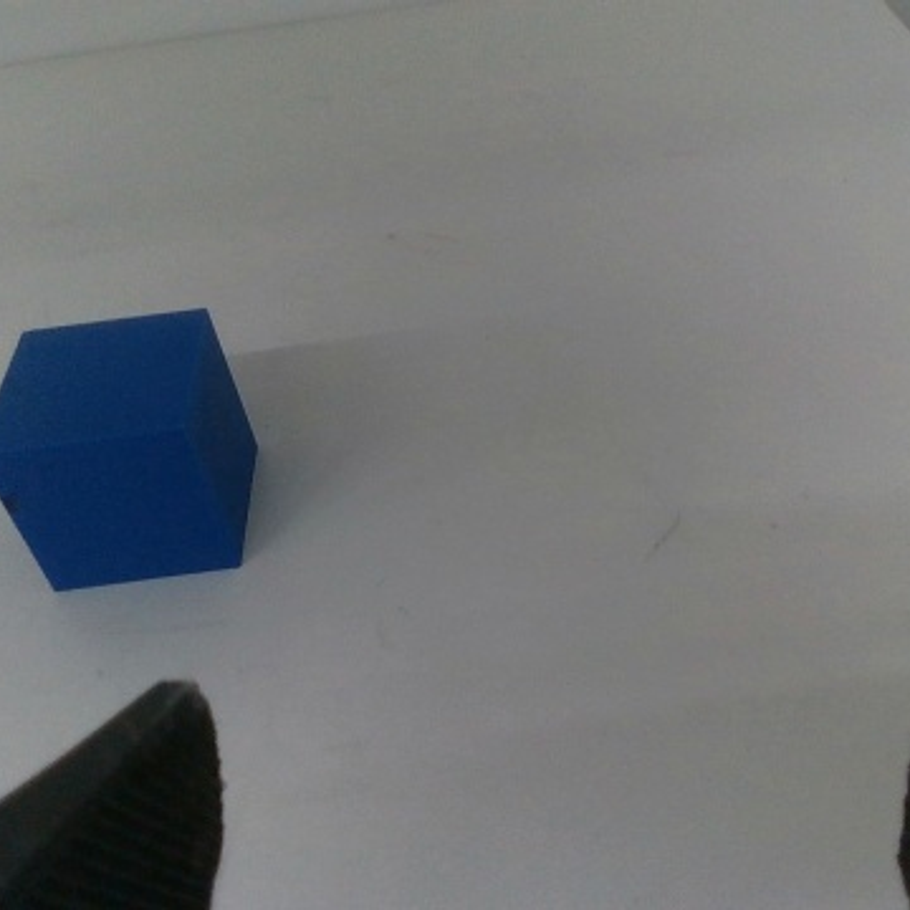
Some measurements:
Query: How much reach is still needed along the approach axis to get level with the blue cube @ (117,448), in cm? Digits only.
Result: 15.8
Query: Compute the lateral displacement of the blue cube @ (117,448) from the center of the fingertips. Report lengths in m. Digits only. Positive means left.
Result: 0.101
